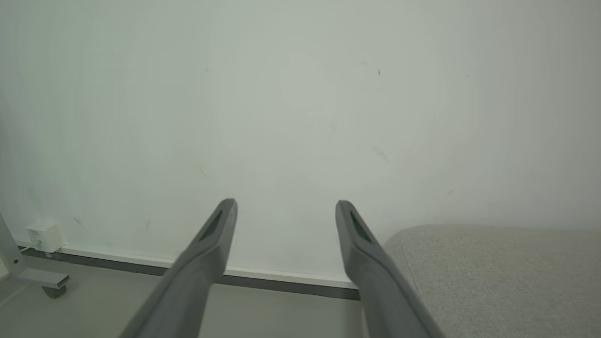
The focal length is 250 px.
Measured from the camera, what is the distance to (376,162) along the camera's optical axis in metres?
0.569

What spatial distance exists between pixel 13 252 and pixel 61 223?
0.146 m

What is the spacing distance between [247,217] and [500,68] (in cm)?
62.8

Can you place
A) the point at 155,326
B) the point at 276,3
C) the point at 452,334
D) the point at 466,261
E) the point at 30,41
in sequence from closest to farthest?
the point at 155,326, the point at 452,334, the point at 466,261, the point at 276,3, the point at 30,41

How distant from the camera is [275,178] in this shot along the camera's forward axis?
24.16 inches

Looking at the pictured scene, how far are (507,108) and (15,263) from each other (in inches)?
51.94

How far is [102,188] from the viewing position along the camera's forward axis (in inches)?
27.30

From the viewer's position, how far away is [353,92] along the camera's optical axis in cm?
52.9

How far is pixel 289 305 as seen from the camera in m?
0.677

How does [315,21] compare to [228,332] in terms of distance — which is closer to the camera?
[315,21]

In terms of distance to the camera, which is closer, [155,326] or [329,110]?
[155,326]

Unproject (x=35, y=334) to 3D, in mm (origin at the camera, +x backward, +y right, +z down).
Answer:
(-555, -703, 434)

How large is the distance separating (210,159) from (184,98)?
0.152 metres

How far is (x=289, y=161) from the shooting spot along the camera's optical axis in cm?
59.4

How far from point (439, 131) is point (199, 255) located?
0.562 m

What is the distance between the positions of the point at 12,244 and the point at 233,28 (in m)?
0.879

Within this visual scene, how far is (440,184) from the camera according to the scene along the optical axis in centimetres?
56.5

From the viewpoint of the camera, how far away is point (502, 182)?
1.786 feet

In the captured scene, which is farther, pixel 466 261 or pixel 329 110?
pixel 329 110

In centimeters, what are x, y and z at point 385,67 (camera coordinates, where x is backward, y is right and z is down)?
(-50.7, 16.3, -19.4)

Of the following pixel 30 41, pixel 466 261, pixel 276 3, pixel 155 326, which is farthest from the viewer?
pixel 30 41

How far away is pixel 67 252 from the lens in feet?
2.560

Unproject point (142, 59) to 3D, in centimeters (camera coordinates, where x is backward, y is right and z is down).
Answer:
(-56.2, -35.5, -24.7)
